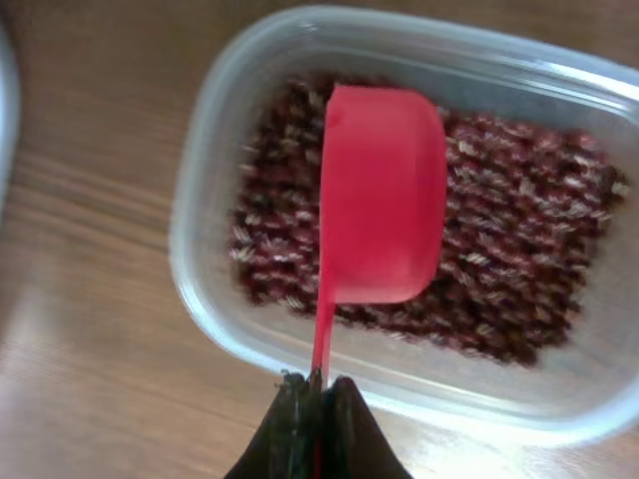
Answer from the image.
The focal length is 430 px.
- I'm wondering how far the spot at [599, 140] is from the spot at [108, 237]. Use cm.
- 22.6 cm.
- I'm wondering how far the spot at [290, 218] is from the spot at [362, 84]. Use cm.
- 5.4 cm.
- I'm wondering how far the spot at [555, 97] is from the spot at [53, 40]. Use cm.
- 23.9 cm.
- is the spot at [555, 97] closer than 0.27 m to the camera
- Yes.
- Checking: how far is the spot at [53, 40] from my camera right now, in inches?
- 8.9 in.
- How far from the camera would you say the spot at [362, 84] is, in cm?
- 15.0 cm.
